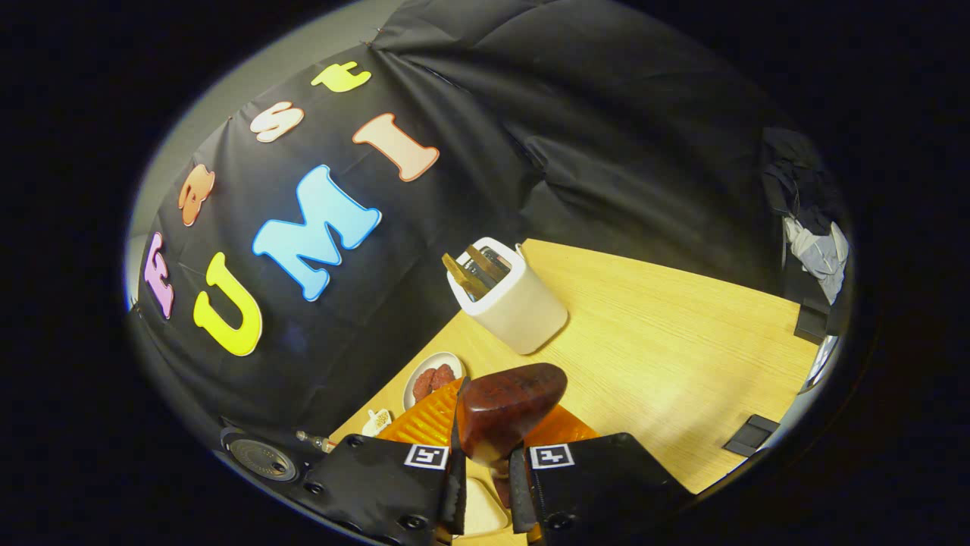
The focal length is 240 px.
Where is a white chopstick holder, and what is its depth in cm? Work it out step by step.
Location: (515, 302)
Edge pixels: (472, 317), (533, 270)
Size in the image = √((533 − 472)² + (317 − 270)²) = 77 px
True size ≈ 11.3 cm
Distance from the camera = focal length × true size / size in the image = 240 × 11.3 / 77 = 35.2 cm
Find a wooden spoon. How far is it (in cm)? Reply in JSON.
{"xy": [504, 409], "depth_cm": 6.3}
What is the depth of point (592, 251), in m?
0.485
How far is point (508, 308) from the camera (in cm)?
34.2
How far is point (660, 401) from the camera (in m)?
0.197
